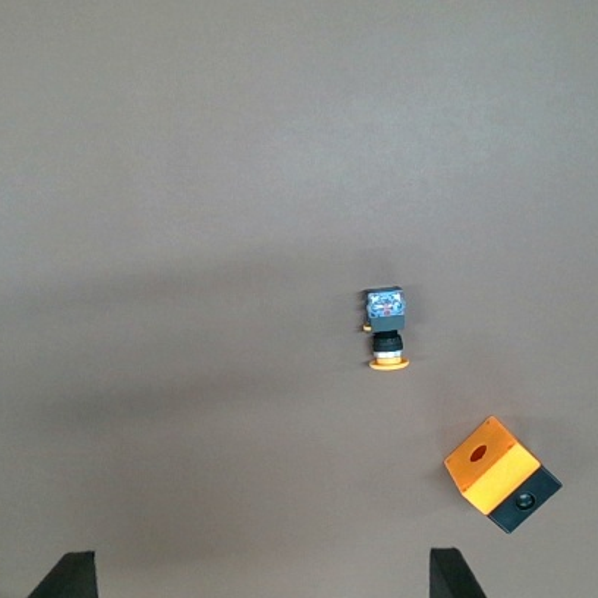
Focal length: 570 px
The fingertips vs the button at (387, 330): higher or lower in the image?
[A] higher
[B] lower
[B] lower
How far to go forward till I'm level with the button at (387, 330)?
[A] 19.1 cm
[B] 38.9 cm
[B] 38.9 cm
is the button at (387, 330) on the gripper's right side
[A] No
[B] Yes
[B] Yes
